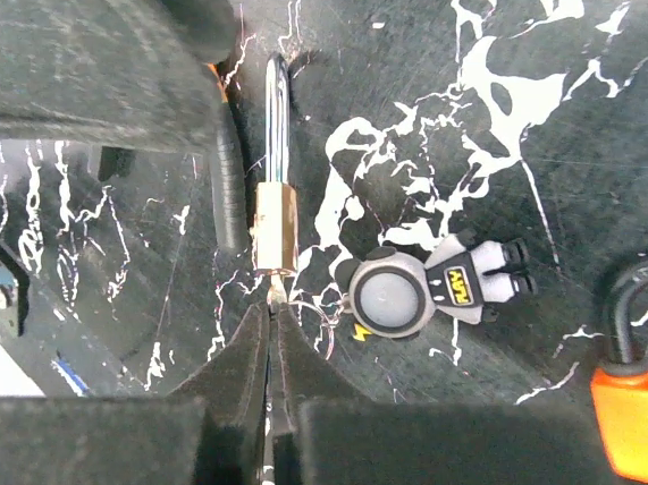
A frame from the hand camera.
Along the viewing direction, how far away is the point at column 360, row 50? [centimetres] Maybe 15.7 cm.
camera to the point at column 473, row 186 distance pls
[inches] 6.0 in.
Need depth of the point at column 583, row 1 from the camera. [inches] 4.9 in.
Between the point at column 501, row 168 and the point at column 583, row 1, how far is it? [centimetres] They're about 4.4 cm apart.
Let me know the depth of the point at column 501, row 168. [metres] Estimated at 0.147 m.
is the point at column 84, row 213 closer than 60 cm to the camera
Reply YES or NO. YES.
